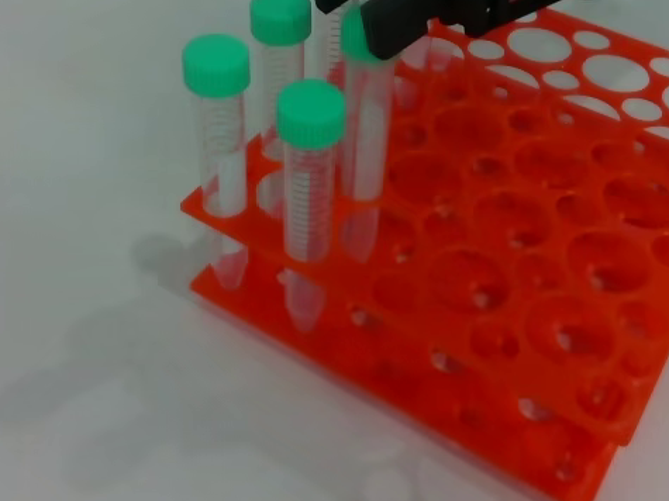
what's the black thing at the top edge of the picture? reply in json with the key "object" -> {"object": "robot gripper"}
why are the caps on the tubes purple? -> they aren't purple, they're green
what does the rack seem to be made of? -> plastic, by the look of it
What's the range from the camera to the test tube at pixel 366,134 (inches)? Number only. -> 11.6
